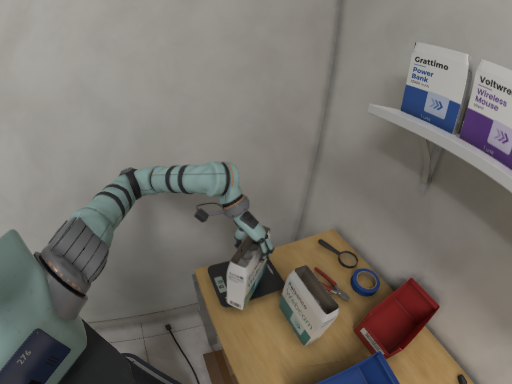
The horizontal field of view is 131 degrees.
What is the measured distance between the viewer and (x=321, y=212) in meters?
1.040

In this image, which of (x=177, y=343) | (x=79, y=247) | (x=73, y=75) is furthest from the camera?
(x=177, y=343)

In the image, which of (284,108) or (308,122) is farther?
(308,122)

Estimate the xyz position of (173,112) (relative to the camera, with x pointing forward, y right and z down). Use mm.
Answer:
(649, -262, -253)

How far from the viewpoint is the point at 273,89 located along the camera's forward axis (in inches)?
29.54

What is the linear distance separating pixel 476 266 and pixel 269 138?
0.848 meters

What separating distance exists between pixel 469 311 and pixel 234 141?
39.32 inches

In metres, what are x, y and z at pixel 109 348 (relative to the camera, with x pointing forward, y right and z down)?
(0.358, -0.347, 0.371)

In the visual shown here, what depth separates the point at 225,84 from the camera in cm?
67.2

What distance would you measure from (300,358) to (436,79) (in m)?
0.776

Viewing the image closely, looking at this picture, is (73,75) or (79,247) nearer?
(79,247)

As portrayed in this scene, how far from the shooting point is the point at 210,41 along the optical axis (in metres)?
0.572

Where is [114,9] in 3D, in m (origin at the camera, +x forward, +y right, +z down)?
(0.390, -0.398, -0.514)

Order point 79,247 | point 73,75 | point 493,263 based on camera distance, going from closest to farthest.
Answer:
1. point 79,247
2. point 493,263
3. point 73,75

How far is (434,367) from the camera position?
1.269ft

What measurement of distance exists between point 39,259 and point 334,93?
1022 millimetres

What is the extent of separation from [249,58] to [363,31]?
1.427 ft

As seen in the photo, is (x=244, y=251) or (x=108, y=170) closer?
(x=244, y=251)

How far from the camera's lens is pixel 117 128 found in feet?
1.938

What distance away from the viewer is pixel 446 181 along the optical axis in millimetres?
473

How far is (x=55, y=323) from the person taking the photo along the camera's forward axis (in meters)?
0.195

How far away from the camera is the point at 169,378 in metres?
0.717

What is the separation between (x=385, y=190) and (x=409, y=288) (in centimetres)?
35.2
